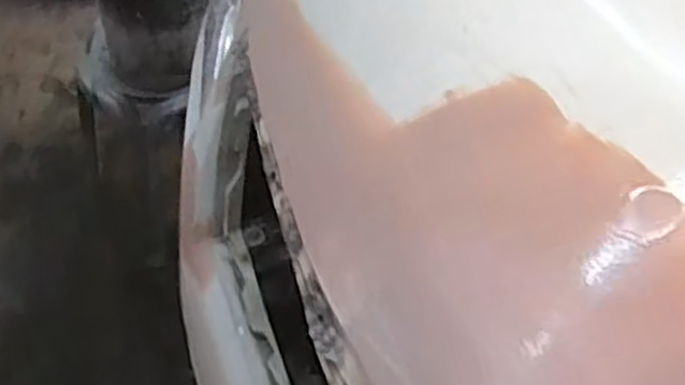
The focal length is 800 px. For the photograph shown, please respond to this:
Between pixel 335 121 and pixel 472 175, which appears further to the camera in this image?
pixel 335 121

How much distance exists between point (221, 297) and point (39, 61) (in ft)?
4.865

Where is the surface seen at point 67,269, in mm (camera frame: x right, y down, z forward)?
(-614, 173, 1728)

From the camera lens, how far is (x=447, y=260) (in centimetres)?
61.7

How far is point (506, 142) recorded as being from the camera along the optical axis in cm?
62.4

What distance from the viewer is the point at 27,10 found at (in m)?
2.232

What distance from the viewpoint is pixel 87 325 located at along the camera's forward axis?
1647mm

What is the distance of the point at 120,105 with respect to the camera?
1472mm

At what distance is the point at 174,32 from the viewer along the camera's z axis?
4.445ft

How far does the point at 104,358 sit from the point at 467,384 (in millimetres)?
1209

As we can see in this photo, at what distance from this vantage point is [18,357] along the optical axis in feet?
5.170

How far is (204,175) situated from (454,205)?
41.0cm

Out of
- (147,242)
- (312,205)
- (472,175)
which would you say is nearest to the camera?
(472,175)

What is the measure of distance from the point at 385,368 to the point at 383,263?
0.268 feet

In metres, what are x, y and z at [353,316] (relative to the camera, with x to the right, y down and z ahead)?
(0.008, 0.099, 0.648)

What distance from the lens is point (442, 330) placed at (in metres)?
0.605

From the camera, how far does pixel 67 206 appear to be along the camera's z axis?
186.7 cm

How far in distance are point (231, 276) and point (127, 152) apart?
0.984m

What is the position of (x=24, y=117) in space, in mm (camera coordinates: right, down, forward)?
(-852, -201, 2041)

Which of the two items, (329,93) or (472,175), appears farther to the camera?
(329,93)

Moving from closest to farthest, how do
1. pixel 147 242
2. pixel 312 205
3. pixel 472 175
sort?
1. pixel 472 175
2. pixel 312 205
3. pixel 147 242

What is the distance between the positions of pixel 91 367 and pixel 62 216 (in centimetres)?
42.3
